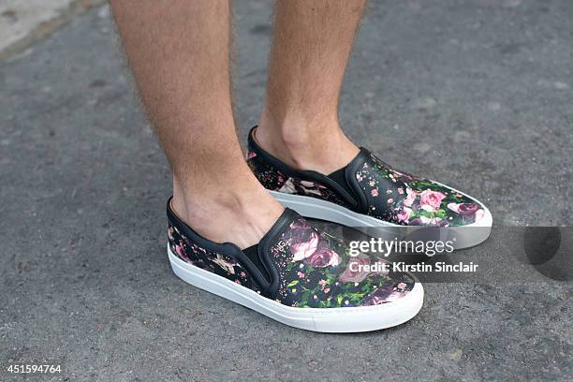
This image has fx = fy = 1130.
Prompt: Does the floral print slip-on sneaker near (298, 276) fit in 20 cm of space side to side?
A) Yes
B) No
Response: A) Yes

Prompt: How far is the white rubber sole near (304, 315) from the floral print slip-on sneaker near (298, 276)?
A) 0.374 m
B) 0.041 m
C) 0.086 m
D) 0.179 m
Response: B) 0.041 m

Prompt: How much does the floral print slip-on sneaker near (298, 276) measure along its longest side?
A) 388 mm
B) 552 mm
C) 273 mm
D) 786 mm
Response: C) 273 mm

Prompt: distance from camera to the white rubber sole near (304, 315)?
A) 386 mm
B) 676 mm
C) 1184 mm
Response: C) 1184 mm

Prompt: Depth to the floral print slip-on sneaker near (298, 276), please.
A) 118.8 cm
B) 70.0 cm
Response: A) 118.8 cm

